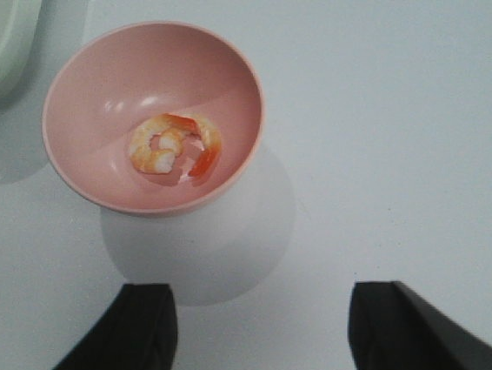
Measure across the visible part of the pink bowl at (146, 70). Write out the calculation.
Actual span ≈ 13.2 cm
Edges: (43, 117), (262, 117)
Span in pixels = 262 − 43 = 219 px
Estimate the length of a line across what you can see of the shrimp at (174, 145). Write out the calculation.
Actual span ≈ 3.5 cm
Edges: (173, 165), (177, 116)
Span in pixels = √((177 − 173)² + (165 − 116)²) = 49 px
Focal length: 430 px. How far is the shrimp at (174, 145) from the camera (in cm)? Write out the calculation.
Depth = focal length × actual span / span in pixels = 430 × 3.5 / 49 = 30.7 cm
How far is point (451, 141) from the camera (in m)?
0.33
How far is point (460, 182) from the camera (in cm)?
31.8
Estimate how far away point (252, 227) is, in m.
0.30
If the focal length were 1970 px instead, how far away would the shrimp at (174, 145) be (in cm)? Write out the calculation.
Depth = focal length × actual span / span in pixels = 1970 × 3.5 / 49 = 140.7 cm
